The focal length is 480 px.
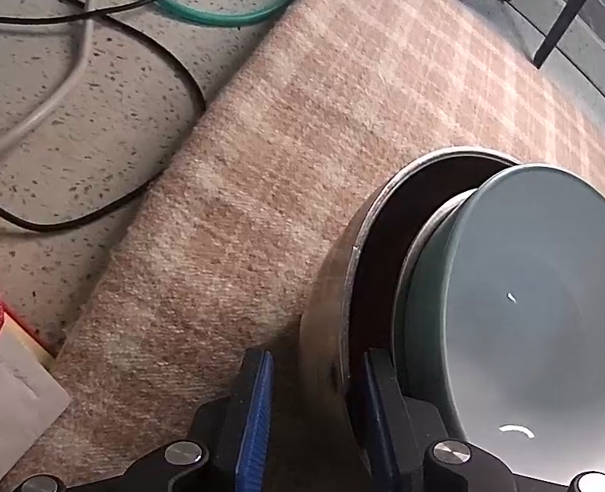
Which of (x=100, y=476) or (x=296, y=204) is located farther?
(x=296, y=204)

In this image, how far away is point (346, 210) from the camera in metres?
0.220

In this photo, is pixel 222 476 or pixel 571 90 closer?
pixel 222 476

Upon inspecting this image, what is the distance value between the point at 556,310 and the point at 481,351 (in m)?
0.039

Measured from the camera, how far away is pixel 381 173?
23.7 cm

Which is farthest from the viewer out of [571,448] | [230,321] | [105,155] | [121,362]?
[105,155]

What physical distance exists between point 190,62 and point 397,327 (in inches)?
7.55

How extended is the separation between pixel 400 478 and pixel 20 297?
16.4cm

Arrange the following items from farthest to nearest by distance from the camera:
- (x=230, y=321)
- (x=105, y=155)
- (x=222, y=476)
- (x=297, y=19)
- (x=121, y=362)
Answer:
(x=297, y=19), (x=105, y=155), (x=230, y=321), (x=121, y=362), (x=222, y=476)

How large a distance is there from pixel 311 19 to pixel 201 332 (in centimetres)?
17.6

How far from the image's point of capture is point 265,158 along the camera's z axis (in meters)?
0.209

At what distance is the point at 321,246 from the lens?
208 mm

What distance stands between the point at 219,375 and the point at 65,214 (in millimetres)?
96

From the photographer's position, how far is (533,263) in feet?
0.478

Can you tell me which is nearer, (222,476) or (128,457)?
(222,476)

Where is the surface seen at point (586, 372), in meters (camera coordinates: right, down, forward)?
(0.099, 0.045, 0.142)

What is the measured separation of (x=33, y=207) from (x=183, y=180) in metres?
0.070

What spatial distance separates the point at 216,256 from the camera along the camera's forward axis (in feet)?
0.601

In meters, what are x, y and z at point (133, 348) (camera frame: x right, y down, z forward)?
(-0.059, 0.036, 0.157)

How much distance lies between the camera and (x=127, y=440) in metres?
0.148

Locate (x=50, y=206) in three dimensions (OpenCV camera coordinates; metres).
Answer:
(-0.110, -0.017, 0.187)

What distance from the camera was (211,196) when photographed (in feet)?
0.621

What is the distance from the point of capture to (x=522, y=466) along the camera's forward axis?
12.0cm
